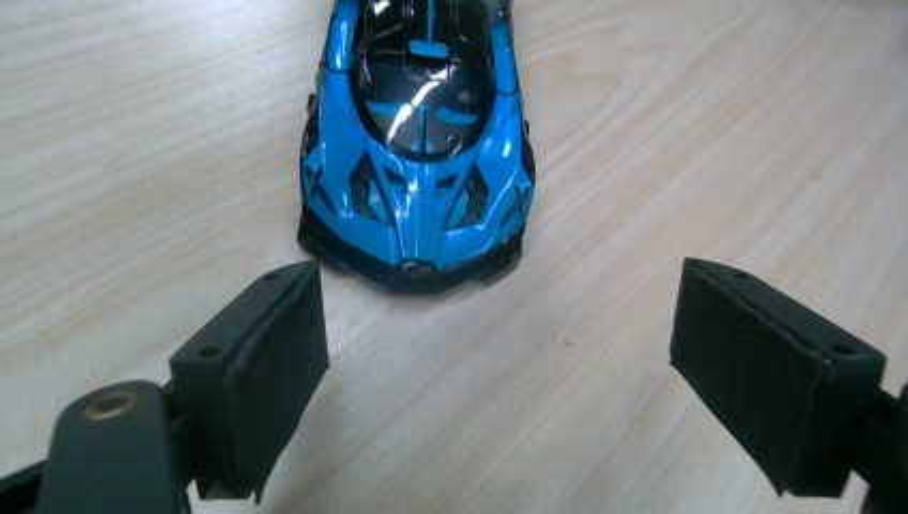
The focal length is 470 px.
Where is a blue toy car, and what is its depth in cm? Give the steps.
Location: (418, 165)
Edge pixels: (303, 145), (530, 145)
Span in the image = 530 - 303 = 227 px
Actual span ≈ 6.6 cm
Depth = focal length × actual span / span in the image = 470 × 6.6 / 227 = 13.7 cm
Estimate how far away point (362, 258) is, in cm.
12.7
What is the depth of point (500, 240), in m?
0.132
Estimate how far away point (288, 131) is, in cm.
15.5
